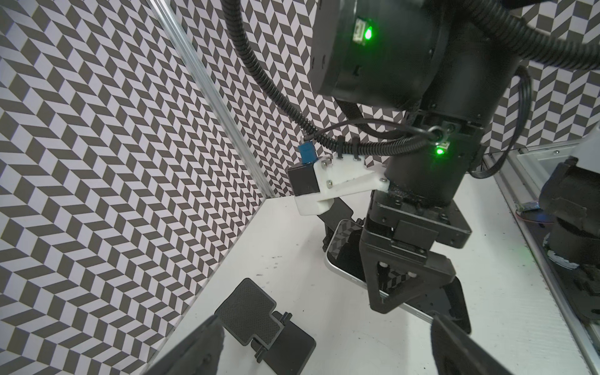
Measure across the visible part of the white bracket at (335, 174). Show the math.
Real size ~ 3.6 cm
Endpoints: (329, 155), (343, 195)
Apparent size = sqrt((343 - 329)**2 + (195 - 155)**2) = 42 px
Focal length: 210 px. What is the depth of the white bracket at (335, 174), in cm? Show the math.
Distance from the camera = focal length * real size / apparent size = 210 * 3.6 / 42 = 18.0 cm
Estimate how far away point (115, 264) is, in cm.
42.3
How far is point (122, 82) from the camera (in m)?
0.445
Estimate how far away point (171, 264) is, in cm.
51.6
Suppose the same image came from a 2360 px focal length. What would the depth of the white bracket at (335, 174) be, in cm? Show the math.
Distance from the camera = focal length * real size / apparent size = 2360 * 3.6 / 42 = 202.3 cm
